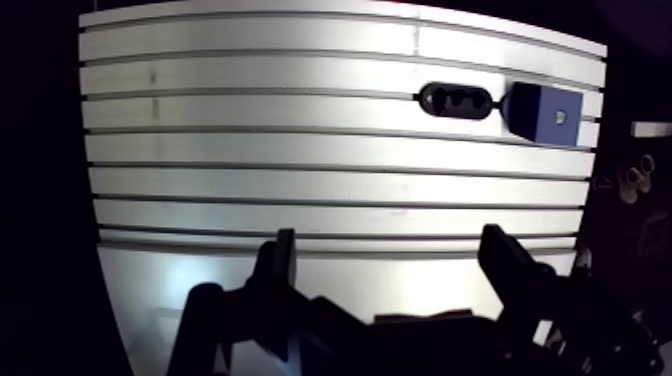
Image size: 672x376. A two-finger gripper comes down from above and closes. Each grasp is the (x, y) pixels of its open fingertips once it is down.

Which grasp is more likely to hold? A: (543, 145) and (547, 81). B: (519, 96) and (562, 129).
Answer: A

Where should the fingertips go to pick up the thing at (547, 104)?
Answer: [[538, 145], [545, 80]]

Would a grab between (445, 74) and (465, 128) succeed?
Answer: No

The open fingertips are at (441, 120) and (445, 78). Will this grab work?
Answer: Yes

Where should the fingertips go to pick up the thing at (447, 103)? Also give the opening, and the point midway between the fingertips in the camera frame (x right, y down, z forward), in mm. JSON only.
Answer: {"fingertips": [[441, 126], [469, 76]], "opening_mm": 79, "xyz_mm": [178, -120, 479]}

